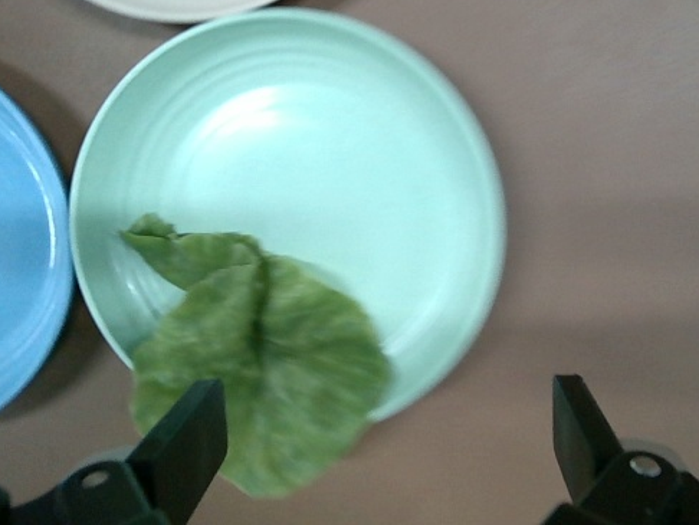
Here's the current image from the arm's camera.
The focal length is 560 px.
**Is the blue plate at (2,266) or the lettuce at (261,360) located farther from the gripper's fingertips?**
The blue plate

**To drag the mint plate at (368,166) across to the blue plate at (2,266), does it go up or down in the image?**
Down

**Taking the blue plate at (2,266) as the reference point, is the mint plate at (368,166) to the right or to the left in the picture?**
Right

